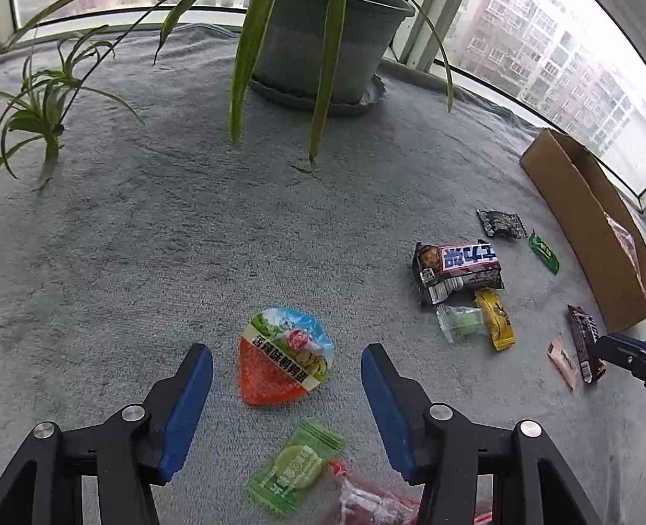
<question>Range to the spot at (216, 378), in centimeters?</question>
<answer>13.7</answer>
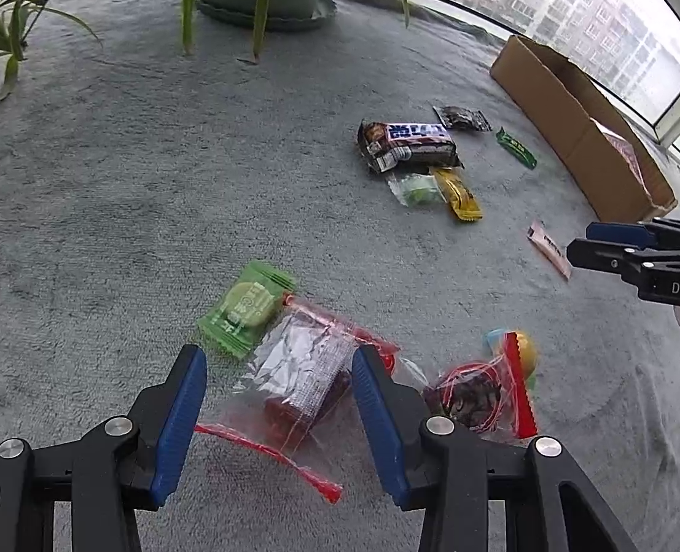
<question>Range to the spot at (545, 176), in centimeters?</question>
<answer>31.2</answer>
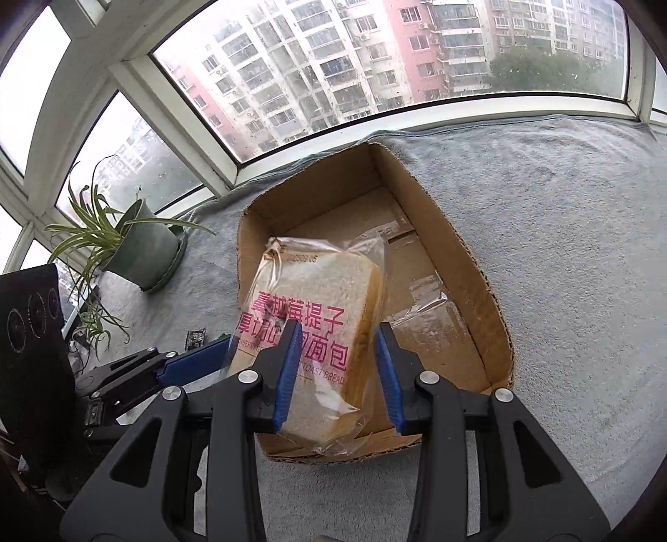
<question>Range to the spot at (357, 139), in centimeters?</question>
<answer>34.6</answer>
